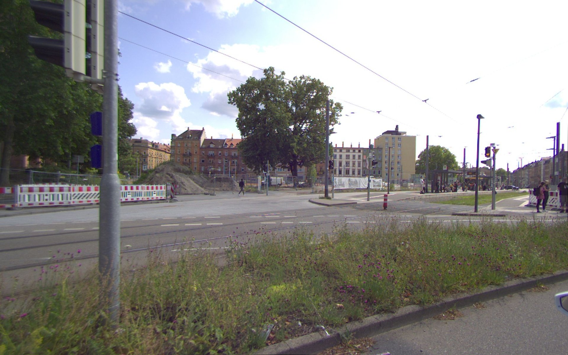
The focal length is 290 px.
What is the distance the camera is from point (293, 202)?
17695 mm

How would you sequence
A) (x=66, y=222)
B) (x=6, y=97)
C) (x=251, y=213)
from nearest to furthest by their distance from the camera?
(x=66, y=222) < (x=251, y=213) < (x=6, y=97)

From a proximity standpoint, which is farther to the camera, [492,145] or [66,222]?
[492,145]

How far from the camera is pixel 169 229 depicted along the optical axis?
7888mm

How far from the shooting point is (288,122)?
52.1 meters

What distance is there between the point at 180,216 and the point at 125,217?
194 centimetres

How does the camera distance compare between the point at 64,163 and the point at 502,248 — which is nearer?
the point at 502,248

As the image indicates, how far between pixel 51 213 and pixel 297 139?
1595 inches

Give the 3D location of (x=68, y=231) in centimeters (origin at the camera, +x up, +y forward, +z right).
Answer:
(-126, 738, -552)

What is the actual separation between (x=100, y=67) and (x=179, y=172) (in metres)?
40.3

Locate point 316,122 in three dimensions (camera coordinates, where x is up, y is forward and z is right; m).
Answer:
(9.79, 52.01, 5.39)

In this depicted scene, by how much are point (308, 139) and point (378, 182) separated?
1386 centimetres

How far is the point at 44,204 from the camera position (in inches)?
579

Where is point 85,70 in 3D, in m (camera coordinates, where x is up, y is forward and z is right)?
(0.92, 2.56, -1.77)

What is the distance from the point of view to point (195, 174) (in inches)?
1653

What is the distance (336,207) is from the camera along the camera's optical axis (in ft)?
49.3

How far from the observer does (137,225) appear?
8420 millimetres

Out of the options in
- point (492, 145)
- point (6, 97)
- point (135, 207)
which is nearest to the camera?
point (135, 207)

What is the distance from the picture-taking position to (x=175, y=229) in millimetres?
7977

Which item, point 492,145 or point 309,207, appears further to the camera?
point 492,145

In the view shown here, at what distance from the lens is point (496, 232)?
5544mm

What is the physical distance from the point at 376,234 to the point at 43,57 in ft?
17.5

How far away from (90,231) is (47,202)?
9.56m
